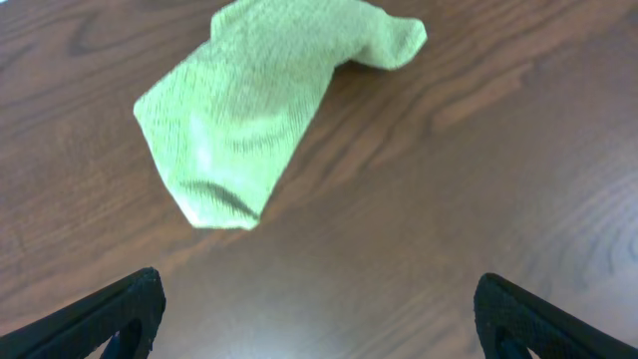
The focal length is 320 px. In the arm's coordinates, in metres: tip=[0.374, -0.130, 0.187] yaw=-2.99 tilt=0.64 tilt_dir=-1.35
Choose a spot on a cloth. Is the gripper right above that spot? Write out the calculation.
Cloth: pixel (224, 114)
Going straight down, the gripper lands at: (327, 264)
Offset right in the picture ≈ -0.081 m
Offset up in the picture ≈ 0.118 m
Picture right, in the arm's axes = (cos(yaw), sin(yaw)) = (cos(-2.99), sin(-2.99)) = (-0.989, -0.151)
Picture up, in the arm's axes = (-sin(yaw), cos(yaw)) = (0.151, -0.989)
Move = offset right · picture right + offset up · picture up = -0.081 · (-0.989, -0.151) + 0.118 · (0.151, -0.989) = (0.098, -0.104) m
Target = tip + move = (0.374, -0.130) + (0.098, -0.104) = (0.472, -0.234) m
Distance to move = √(0.098² + (-0.104)²) = 0.143 m
Lined up (within 0.02 m)? 0.143 ≥ 0.02, so no
